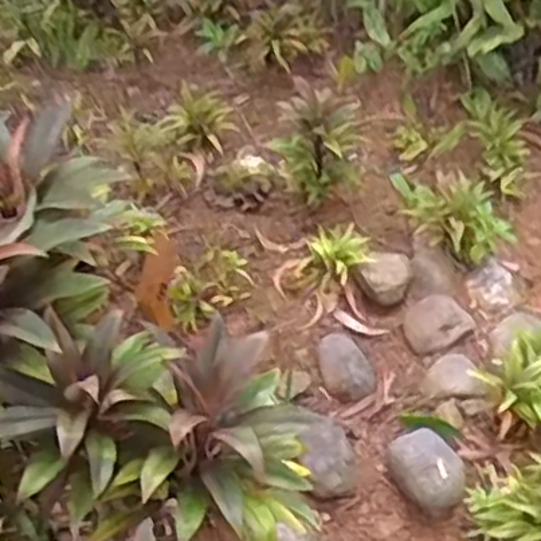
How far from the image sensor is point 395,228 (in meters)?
1.390

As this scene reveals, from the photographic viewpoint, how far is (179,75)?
1.709 metres

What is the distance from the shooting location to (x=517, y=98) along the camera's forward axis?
62.91 inches

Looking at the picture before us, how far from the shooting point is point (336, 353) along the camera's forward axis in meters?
1.144

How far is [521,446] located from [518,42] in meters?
0.871

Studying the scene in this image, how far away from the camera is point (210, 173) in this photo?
144.8 centimetres

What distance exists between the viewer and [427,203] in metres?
1.230

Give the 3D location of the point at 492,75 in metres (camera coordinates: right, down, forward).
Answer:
(0.415, -0.364, 1.560)

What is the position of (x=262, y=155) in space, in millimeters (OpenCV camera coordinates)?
(-14, -206, 1489)

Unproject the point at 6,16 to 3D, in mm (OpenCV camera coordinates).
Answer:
(-496, -475, 1587)

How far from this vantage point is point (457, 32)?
1.601 m

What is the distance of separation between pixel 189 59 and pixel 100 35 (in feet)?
0.604

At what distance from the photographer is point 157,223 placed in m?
1.249

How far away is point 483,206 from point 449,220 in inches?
2.84

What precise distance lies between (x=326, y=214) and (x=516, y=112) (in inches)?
19.94

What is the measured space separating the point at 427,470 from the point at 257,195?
60.0 centimetres

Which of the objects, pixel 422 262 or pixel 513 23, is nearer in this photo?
pixel 422 262

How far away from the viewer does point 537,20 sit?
155.7cm

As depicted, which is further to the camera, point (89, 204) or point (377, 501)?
point (377, 501)

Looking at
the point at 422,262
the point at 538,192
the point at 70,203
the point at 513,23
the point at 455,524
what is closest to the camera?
the point at 70,203

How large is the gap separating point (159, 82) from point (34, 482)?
127.1 cm

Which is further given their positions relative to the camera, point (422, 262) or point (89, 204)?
point (422, 262)

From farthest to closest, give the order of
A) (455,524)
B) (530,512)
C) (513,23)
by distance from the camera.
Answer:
1. (513,23)
2. (455,524)
3. (530,512)
